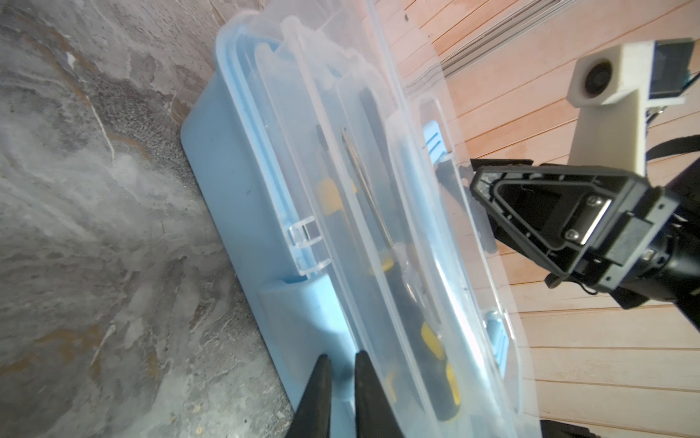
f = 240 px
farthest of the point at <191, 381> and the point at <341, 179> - the point at <191, 381>
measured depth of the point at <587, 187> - 147 mm
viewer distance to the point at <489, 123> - 669 mm
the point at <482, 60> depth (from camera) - 679 mm
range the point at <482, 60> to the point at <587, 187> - 710 mm
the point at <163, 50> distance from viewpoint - 155 mm
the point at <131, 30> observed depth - 144 mm
